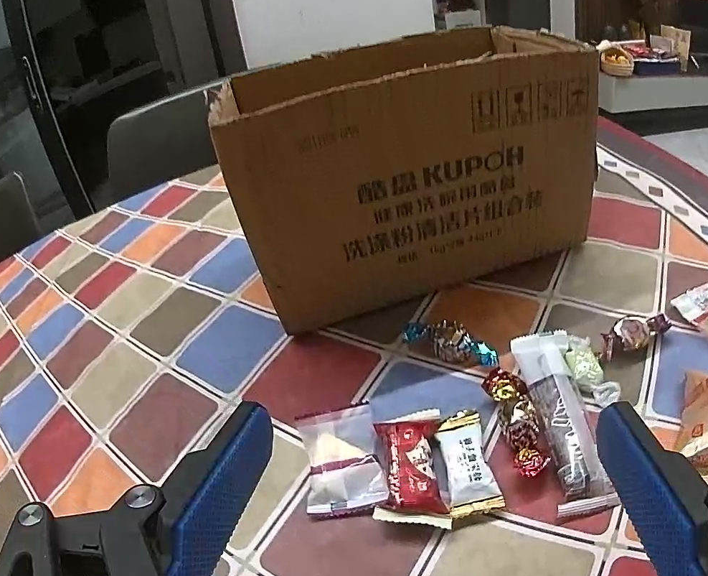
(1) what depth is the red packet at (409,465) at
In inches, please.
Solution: Estimated at 7.4 in.
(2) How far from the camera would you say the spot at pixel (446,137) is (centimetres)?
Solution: Depth: 22.7 cm.
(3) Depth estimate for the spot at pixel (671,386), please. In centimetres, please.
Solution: That's 19.4 cm.
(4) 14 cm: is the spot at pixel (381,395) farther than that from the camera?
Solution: yes
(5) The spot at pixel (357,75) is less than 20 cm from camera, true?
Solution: no
